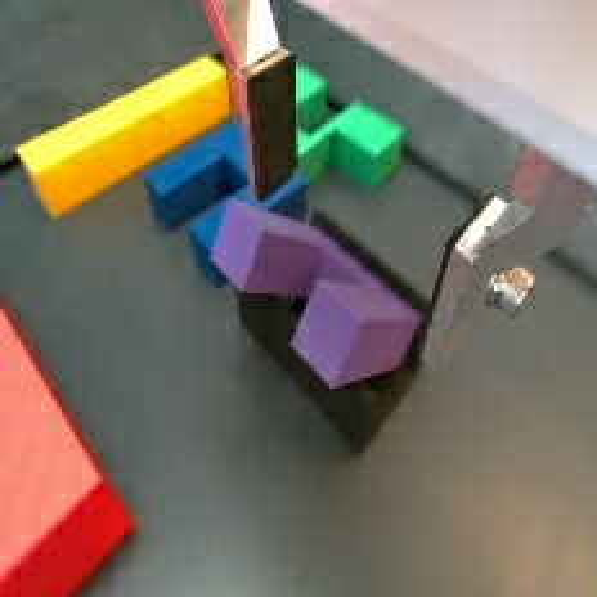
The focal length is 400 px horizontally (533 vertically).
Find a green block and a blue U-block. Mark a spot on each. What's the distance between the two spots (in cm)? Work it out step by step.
Green block: pixel (366, 142), depth ≈ 38.0 cm
Blue U-block: pixel (196, 181), depth ≈ 35.2 cm
Gap in the image plane ≈ 15.6 cm
Depth gap = 38.0 - 35.2 = 2.8 cm
Distance = √(gap in the image plane² + depth gap²) = √(15.6² + 2.8²) = 15.8 cm
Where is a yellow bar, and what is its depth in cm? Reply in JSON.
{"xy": [73, 163], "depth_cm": 35.0}
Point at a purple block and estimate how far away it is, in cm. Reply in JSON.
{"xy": [346, 333], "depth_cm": 19.7}
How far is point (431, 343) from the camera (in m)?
0.124
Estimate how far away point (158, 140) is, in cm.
40.0
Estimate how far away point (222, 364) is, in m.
0.291
